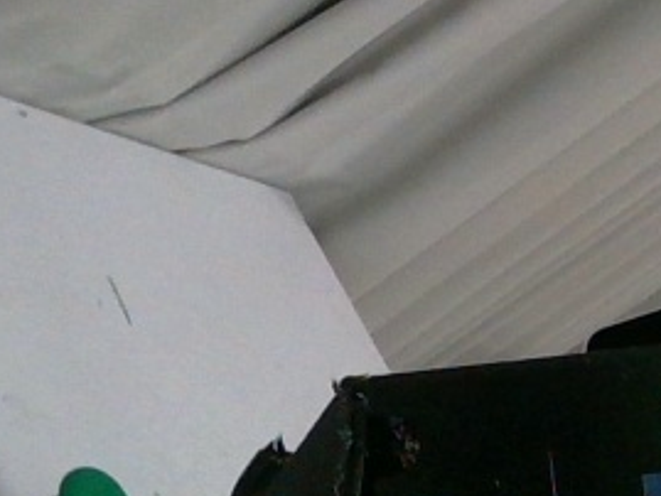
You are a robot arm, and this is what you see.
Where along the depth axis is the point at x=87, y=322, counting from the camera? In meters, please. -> 0.619 m
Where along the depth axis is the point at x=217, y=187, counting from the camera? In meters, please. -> 0.884 m
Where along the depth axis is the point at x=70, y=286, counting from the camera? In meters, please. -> 0.627 m
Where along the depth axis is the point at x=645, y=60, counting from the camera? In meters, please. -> 0.945 m
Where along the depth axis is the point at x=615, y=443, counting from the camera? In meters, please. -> 0.087 m
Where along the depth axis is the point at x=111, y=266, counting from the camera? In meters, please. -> 0.679 m
